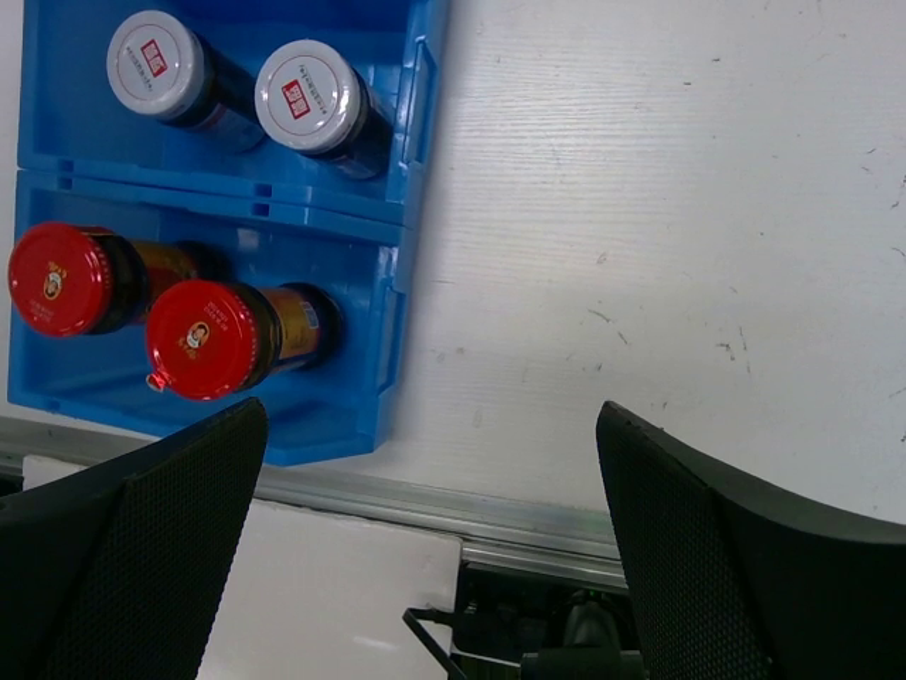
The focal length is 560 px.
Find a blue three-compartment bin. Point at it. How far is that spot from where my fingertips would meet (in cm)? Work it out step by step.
Where the fingertips would meet: pixel (429, 410), depth ≈ 14.9 cm
Blue three-compartment bin: pixel (105, 166), depth ≈ 33.0 cm
Ahead = object depth - fingertip depth = 33.0 - 14.9 = 18.1 cm
Right of the fingertips ≈ -20.3 cm
Down from the fingertips ≈ -12.6 cm
Straight-line distance = √(ahead² + right² + down²) = √(18.1² + (-20.3)² + (-12.6)²) = 30.0 cm
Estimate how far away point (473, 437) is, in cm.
41.4
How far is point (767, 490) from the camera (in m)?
0.09
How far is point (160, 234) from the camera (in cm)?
44.4
